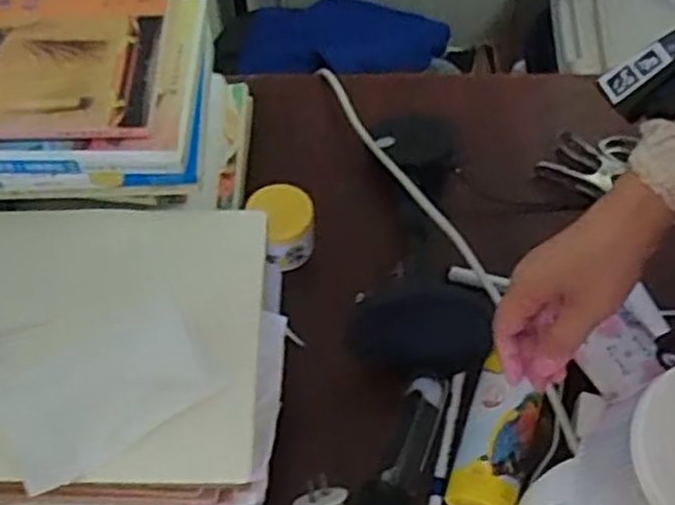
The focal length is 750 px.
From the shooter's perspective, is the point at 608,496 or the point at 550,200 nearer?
the point at 608,496

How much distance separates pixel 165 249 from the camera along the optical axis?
57.2cm

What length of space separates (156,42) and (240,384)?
0.275 metres

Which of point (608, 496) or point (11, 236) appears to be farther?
point (11, 236)

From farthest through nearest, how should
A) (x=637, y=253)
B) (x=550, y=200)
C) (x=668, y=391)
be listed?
(x=550, y=200)
(x=637, y=253)
(x=668, y=391)

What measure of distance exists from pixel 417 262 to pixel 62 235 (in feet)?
0.968

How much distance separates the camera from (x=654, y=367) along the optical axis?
59.9 centimetres

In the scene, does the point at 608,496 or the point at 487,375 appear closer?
the point at 608,496

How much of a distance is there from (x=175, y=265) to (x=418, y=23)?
86.7cm

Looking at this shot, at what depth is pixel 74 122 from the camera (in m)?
0.543

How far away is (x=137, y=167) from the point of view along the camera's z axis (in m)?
0.548

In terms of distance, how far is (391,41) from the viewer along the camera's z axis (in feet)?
4.177

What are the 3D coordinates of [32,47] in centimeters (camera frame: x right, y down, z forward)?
(-23.9, -16.1, 58.6)

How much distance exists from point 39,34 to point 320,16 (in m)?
0.749

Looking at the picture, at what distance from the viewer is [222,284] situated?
0.563m

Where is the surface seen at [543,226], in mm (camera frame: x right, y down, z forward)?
(198, -25, 726)

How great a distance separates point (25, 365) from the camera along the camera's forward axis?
0.514m

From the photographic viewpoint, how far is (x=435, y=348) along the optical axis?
0.578 meters

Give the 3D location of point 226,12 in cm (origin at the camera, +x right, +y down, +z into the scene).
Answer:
(-25.3, -54.6, 170.4)

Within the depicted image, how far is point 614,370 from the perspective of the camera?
1.959 feet

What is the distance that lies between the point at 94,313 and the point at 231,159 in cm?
21.4

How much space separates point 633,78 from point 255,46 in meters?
0.943

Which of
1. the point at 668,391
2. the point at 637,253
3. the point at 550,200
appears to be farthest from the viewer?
the point at 550,200
